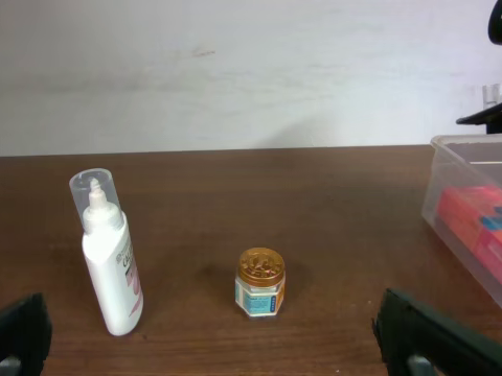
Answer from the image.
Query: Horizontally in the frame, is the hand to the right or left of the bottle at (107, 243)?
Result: right
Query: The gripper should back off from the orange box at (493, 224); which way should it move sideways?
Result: left
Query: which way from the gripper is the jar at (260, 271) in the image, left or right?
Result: right
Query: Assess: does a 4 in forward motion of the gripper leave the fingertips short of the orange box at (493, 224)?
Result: yep
